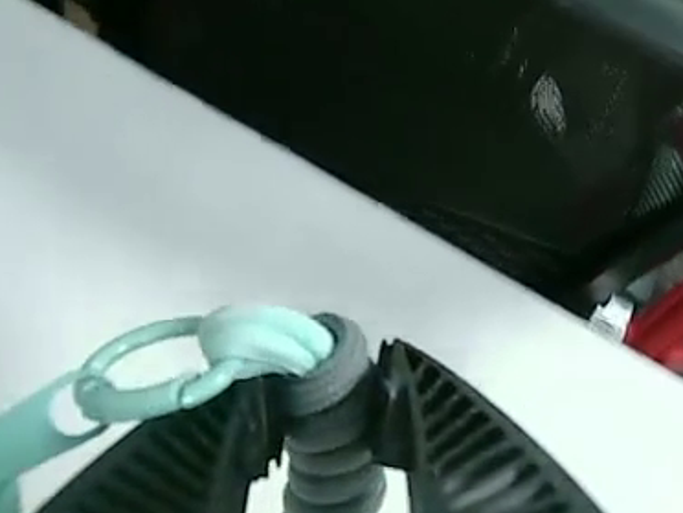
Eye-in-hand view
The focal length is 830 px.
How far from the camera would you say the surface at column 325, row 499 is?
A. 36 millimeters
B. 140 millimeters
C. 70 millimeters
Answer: B
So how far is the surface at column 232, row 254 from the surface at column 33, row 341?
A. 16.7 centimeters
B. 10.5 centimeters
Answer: B
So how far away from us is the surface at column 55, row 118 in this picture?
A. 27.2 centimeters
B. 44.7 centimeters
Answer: B
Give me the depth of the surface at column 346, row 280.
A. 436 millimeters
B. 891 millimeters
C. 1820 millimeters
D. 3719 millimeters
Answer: A
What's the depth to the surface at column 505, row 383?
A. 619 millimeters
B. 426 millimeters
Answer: B
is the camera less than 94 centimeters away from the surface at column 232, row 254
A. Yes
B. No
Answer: A
